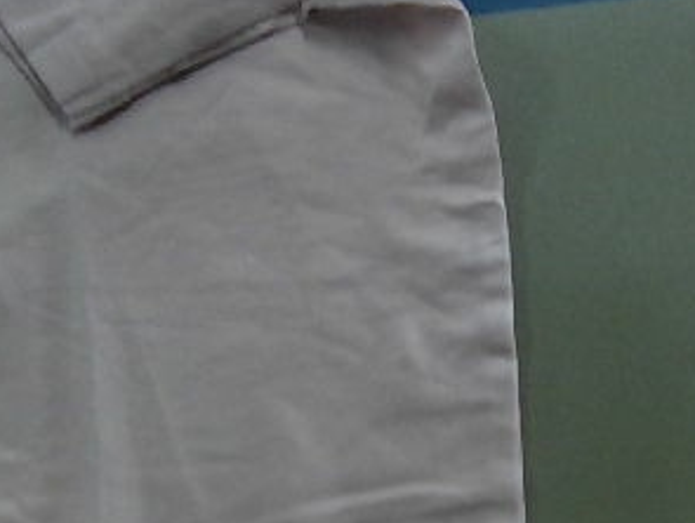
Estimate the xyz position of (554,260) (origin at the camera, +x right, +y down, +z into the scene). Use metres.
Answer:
(0.056, 0.000, 0.291)

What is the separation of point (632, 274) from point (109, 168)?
0.15m

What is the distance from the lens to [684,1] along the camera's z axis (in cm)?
29.8

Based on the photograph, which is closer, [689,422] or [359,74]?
[689,422]

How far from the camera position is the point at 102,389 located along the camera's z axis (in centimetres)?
29.9

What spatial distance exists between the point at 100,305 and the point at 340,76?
3.58 inches

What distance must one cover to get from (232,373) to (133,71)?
8.8cm

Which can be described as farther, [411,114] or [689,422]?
[411,114]

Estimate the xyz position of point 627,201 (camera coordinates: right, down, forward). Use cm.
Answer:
(7.6, -1.6, 29.1)

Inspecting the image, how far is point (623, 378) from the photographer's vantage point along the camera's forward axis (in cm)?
28.4

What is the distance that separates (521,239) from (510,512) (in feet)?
0.24

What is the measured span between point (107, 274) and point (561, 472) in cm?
13.5

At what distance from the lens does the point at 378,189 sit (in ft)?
0.98

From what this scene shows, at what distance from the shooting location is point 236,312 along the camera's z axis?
0.30 meters

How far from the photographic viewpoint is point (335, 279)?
29.7 cm

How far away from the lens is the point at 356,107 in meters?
0.30

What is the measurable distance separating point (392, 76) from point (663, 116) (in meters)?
0.07

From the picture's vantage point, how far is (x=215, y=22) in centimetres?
31.0

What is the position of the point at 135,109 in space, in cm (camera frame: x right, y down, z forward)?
(-5.8, -4.2, 31.0)

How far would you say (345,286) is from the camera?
296 millimetres

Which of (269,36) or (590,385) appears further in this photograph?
(269,36)
